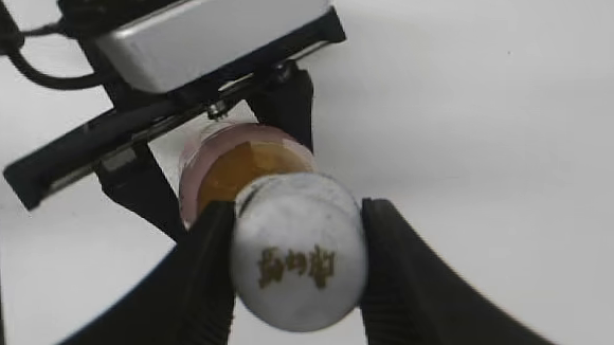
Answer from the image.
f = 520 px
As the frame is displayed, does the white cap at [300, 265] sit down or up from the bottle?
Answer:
down
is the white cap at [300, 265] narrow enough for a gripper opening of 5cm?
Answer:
yes
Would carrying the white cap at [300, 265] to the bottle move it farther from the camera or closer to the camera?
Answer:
farther
